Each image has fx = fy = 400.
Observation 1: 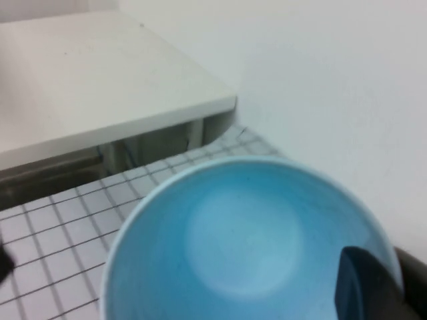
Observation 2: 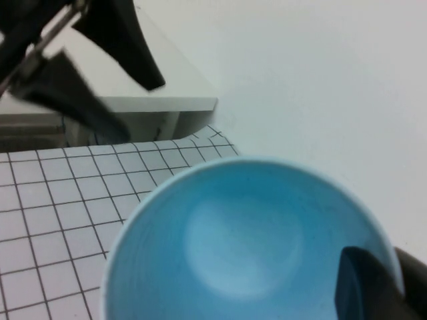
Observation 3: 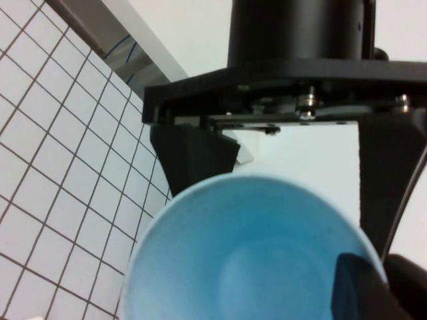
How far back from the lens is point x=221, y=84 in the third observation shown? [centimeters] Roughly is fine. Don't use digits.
thirteen centimetres
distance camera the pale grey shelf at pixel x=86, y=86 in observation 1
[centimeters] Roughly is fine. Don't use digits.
seventy-six centimetres
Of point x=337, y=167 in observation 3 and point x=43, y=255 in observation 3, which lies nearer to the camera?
point x=43, y=255 in observation 3
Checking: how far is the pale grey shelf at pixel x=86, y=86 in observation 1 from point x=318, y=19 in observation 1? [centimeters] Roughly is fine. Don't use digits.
forty-three centimetres
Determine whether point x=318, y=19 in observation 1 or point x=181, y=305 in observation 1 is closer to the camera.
point x=181, y=305 in observation 1
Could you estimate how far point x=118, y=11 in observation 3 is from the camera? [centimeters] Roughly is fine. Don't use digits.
fifty-five centimetres
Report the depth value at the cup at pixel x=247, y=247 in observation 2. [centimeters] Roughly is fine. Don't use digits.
sixteen centimetres
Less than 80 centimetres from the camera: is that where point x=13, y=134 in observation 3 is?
yep
